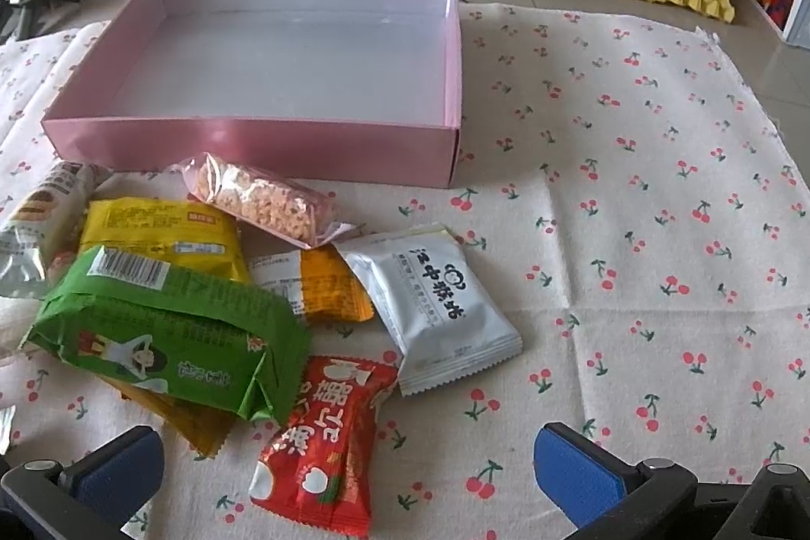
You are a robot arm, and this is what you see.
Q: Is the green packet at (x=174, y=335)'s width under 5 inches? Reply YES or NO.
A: YES.
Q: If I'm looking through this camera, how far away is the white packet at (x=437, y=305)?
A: 9.8 inches.
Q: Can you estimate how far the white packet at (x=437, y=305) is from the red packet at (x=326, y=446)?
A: 3.1 inches.
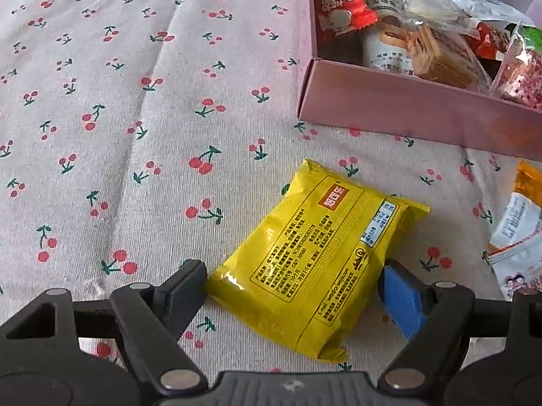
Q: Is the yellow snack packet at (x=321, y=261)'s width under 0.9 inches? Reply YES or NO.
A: NO.
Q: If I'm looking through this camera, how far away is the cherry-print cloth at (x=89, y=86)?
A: 7.9 inches.
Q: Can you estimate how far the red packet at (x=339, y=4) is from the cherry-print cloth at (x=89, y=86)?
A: 6.4 inches.
